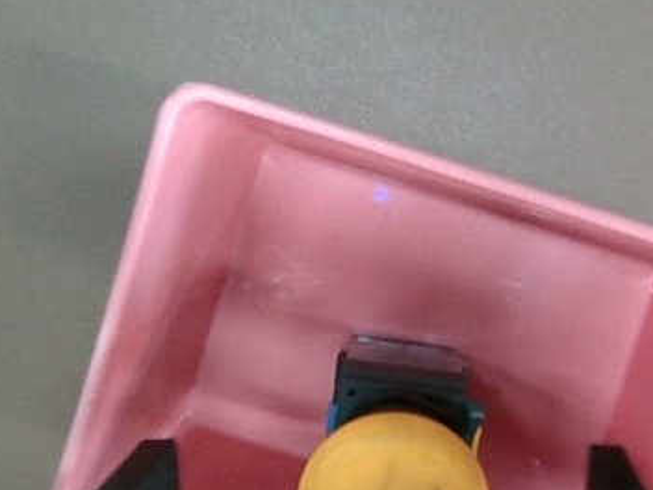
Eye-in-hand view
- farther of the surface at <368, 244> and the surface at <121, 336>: The surface at <368, 244>
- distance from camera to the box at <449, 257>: 223 mm
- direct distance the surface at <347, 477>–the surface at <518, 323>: 96 mm
